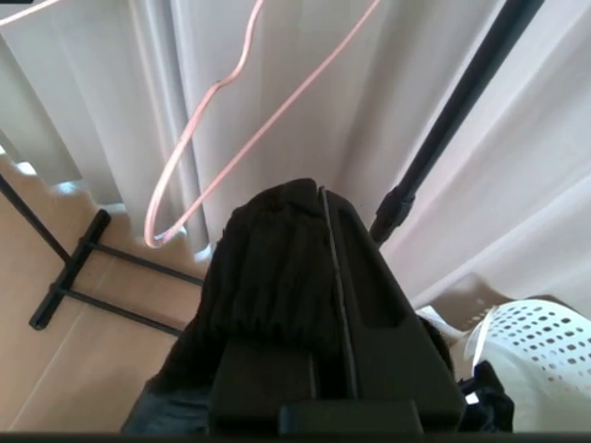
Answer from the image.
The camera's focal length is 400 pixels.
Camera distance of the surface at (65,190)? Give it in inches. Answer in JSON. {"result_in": 53.4}
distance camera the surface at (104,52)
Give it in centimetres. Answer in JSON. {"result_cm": 71.4}
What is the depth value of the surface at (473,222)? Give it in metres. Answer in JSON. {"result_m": 0.777}
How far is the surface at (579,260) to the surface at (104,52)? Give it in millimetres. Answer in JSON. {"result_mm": 958}
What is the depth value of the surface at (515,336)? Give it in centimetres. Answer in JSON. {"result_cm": 114.0}
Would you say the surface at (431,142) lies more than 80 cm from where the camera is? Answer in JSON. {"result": false}
